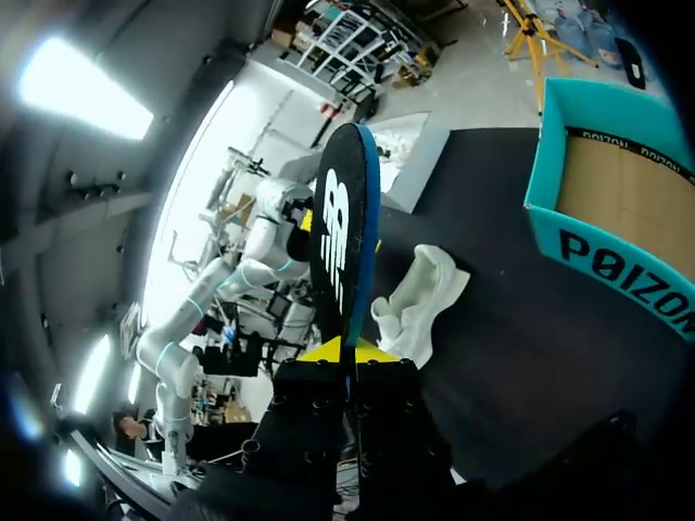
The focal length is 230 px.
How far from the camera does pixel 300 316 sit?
2.11 m

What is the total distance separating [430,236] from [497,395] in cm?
38.0

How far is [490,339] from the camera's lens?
0.32 metres

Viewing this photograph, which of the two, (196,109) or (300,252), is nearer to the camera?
(300,252)

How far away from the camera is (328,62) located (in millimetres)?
3534

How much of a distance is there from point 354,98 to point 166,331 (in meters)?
5.05

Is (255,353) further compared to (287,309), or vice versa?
(255,353)

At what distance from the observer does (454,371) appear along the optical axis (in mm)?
353

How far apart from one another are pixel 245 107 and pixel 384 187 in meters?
4.70

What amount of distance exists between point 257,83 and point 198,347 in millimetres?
5007

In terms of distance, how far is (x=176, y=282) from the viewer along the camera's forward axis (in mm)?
3808

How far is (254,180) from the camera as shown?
13.802 ft

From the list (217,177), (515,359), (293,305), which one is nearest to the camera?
(515,359)

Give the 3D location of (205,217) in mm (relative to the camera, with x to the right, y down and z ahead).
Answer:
(-979, -263, 1339)

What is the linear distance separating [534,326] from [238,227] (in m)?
4.73

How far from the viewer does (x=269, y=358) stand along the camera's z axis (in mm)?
2490

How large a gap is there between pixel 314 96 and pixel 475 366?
5.50 meters

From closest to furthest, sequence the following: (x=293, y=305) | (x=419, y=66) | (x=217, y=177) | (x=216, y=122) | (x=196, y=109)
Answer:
(x=217, y=177)
(x=293, y=305)
(x=419, y=66)
(x=196, y=109)
(x=216, y=122)

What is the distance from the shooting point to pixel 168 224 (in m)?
3.74

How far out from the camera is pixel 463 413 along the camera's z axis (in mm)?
300

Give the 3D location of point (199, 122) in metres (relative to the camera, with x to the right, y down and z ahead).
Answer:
(-2.955, -2.642, 3.243)

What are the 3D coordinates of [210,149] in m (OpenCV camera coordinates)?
(-2.842, -2.184, 3.708)

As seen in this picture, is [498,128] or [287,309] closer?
[498,128]
